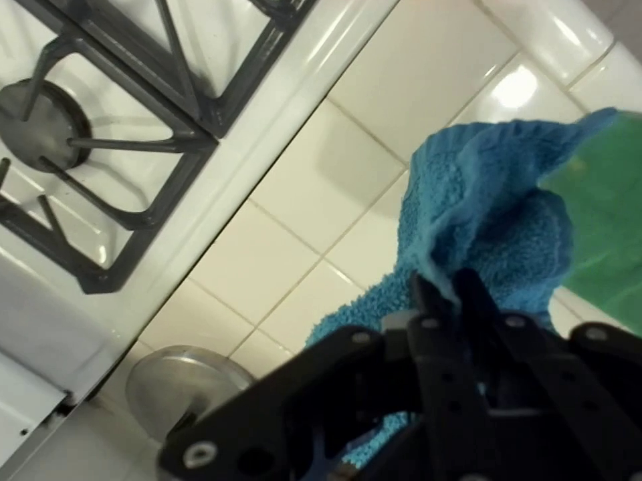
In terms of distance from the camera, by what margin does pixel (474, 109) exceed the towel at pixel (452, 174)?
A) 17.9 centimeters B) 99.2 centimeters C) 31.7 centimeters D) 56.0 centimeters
A
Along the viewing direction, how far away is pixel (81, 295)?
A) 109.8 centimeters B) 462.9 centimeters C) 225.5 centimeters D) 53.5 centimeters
D
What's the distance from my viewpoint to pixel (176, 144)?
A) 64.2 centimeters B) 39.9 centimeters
B
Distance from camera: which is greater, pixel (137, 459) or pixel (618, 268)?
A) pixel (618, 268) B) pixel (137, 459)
B
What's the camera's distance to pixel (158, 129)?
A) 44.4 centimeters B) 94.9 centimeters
A
